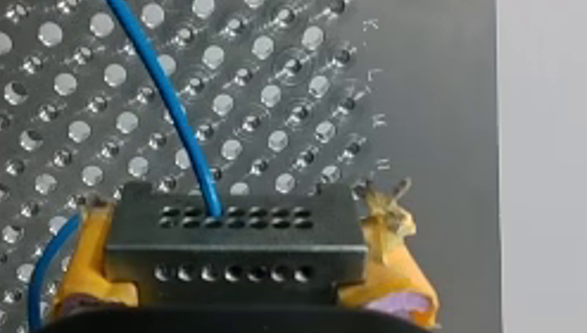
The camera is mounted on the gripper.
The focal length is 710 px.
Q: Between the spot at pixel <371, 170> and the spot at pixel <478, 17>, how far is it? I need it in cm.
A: Somewhere around 8.1 centimeters.
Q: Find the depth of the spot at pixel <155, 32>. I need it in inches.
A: About 11.9 inches.
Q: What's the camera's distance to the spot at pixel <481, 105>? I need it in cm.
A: 33.7 centimeters from the camera.
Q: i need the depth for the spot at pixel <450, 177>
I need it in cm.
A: 34.8 centimeters or so.
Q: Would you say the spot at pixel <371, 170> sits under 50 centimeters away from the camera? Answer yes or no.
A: Yes
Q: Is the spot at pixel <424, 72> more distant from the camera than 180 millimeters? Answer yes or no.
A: Yes
